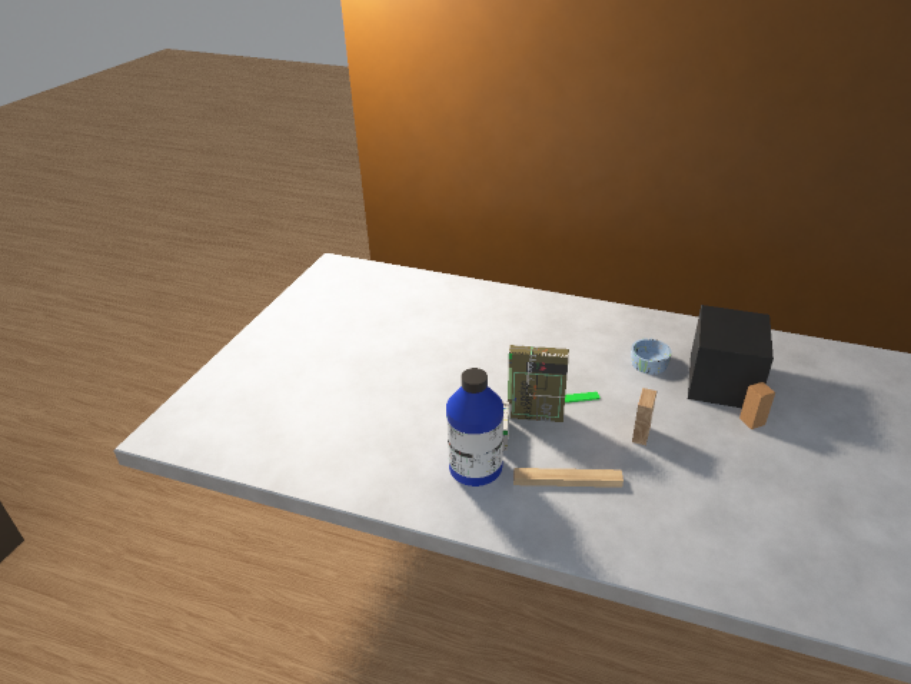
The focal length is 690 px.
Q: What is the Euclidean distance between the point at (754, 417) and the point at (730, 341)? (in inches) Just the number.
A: 4.2
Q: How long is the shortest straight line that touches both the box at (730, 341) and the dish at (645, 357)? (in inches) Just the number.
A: 1.2
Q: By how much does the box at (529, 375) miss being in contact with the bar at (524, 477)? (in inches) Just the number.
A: 3.8
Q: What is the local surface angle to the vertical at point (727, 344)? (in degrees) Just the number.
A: 89
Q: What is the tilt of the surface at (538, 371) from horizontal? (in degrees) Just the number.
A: 90
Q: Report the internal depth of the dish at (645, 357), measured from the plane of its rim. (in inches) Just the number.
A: 0.8
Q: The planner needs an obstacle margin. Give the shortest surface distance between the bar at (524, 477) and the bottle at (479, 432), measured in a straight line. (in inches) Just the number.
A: 0.6
